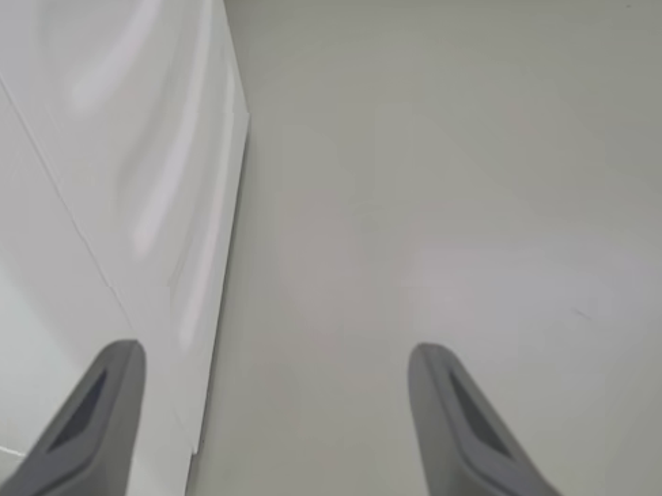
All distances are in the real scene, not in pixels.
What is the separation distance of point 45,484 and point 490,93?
2.373ft

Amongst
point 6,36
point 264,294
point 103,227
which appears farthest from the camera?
point 264,294

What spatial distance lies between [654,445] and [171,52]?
41.6 centimetres

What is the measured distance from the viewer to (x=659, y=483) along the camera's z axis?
43.5 centimetres

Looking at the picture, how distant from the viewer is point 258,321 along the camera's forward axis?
0.554m

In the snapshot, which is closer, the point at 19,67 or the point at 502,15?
the point at 19,67

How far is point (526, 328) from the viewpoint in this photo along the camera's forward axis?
1.732ft

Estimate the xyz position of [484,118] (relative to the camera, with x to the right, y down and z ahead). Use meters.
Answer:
(0.152, -0.130, 0.714)

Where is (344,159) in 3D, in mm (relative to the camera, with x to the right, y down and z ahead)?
(11, -89, 692)

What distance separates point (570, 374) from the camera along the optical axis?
19.56 inches

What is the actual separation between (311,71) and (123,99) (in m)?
0.478

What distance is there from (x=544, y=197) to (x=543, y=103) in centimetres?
14.0

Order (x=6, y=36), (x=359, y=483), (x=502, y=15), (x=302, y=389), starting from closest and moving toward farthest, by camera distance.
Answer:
(x=6, y=36)
(x=359, y=483)
(x=302, y=389)
(x=502, y=15)

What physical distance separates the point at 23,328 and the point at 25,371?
0.035 metres

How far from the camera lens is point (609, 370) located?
19.53 inches

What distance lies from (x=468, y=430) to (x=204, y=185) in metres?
0.464

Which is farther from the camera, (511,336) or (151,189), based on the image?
(511,336)

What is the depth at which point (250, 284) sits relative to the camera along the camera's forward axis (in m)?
0.584

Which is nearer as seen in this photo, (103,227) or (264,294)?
(103,227)

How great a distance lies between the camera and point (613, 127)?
682mm

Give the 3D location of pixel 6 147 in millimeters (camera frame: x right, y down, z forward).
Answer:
(-119, -37, 236)

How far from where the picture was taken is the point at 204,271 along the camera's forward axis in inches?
20.00

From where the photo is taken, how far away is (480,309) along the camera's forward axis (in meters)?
0.545
